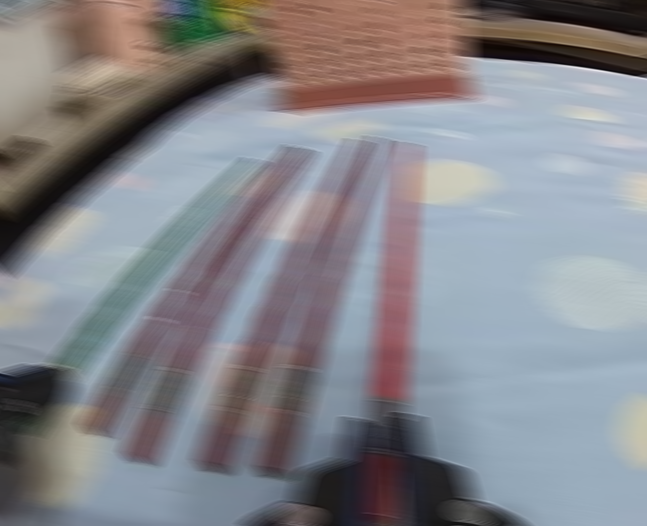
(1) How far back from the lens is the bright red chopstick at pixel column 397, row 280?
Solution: ~17.5 centimeters
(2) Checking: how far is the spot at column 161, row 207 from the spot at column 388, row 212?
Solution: ~17.5 centimeters
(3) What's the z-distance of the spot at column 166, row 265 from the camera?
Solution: ~23.3 centimeters
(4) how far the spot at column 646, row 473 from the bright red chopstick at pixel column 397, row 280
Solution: ~12.1 centimeters
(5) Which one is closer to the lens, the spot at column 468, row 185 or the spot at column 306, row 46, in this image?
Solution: the spot at column 468, row 185
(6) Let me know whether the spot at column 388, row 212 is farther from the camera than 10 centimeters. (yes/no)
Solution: yes
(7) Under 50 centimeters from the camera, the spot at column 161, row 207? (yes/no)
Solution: yes
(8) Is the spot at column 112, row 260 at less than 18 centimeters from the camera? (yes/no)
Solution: no
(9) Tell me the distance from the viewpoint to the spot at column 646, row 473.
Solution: ~8.7 centimeters
